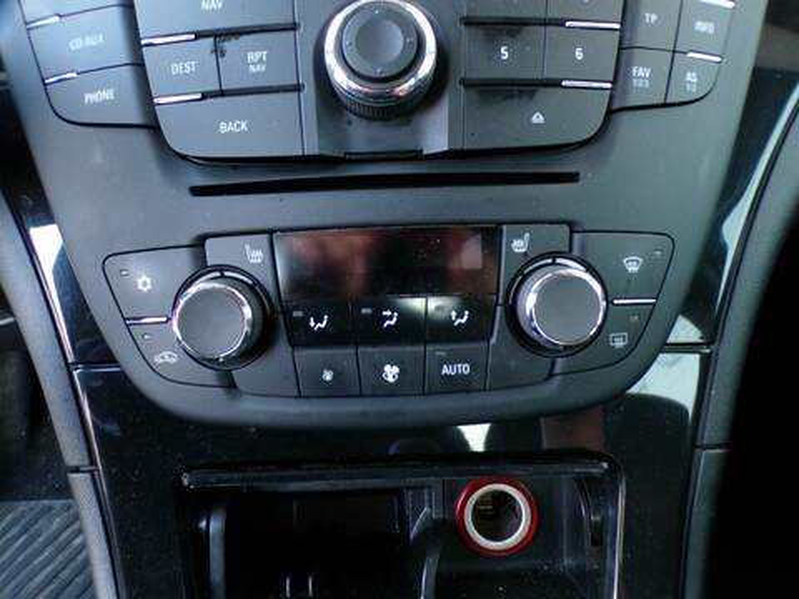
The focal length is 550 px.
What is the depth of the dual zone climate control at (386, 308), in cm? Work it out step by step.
Edges: (114, 301), (657, 301)
Actual span: about 18.8 cm
Span in the image = 657 - 114 = 543 px
Depth = focal length * actual span / span in the image = 550 * 18.8 / 543 = 19.0 cm
